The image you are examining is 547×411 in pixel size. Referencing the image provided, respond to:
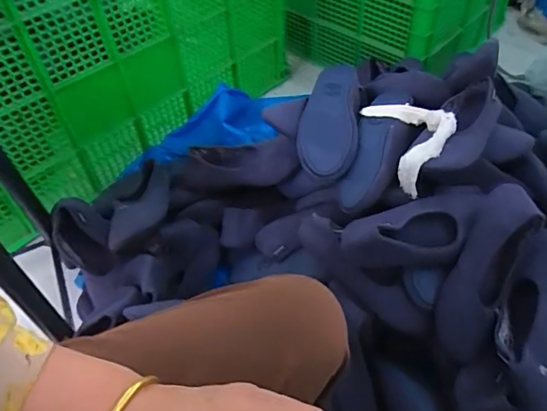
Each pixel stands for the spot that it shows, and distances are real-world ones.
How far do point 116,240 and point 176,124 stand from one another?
1.586 feet

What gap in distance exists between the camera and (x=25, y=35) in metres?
0.833

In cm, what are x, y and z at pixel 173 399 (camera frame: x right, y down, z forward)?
(-5.8, 11.4, 29.2)

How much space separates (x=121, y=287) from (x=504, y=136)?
69.8 centimetres

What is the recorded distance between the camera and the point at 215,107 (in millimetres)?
1203

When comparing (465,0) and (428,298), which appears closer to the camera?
(428,298)

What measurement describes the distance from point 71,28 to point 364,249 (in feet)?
2.234

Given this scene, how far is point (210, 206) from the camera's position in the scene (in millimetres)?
933

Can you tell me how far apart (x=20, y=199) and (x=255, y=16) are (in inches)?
30.12

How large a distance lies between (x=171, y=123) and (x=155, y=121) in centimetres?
4.1

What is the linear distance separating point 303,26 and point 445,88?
728 millimetres

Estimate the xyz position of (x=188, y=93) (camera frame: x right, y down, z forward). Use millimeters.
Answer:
(-210, -282, 1163)

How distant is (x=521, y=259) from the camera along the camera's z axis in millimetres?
645

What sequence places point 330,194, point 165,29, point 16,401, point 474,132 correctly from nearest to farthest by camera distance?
point 16,401
point 474,132
point 330,194
point 165,29

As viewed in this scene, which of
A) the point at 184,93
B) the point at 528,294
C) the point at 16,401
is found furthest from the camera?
the point at 184,93

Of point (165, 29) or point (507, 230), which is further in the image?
point (165, 29)

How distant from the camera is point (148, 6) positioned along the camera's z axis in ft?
3.173

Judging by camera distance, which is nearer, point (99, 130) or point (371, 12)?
point (99, 130)

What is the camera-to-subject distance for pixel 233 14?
126.5 centimetres

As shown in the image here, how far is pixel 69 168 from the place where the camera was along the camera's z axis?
1.061 m

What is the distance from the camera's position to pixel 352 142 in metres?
0.736

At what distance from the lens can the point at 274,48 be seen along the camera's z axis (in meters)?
1.322

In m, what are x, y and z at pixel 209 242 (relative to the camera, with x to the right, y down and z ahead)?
(-0.114, 0.066, 0.874)
